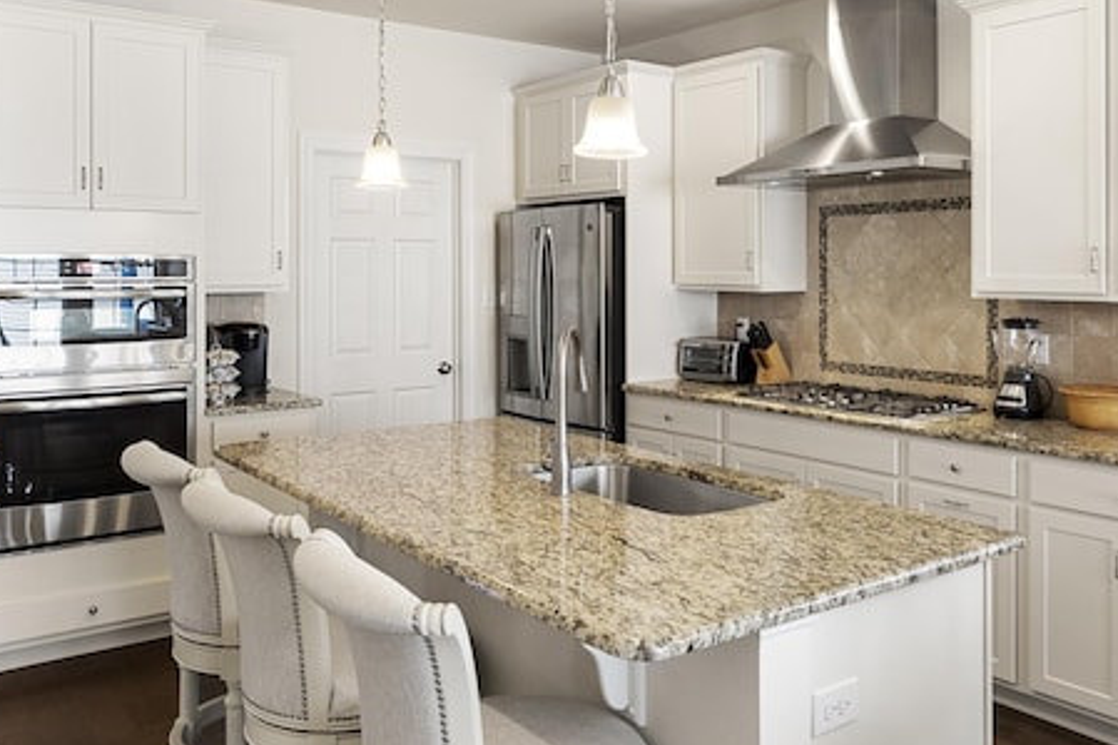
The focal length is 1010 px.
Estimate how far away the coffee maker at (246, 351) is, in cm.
444.5
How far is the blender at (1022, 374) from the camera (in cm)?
370.1
